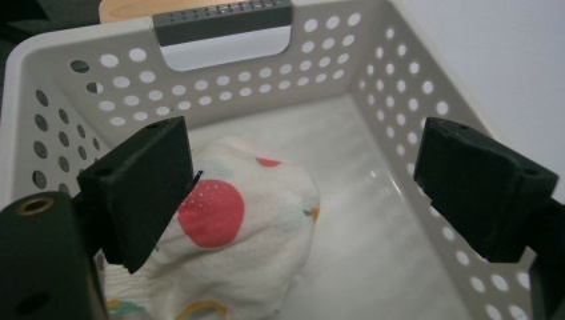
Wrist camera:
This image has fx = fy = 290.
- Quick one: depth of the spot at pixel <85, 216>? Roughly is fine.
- 6 cm
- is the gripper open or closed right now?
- it's open
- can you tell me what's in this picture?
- a robot gripper is over a light plastic basket with holes in its sides, and a crumpled white cloth with a red print lies inside.
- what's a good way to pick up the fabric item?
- pinch a raised fold and lift
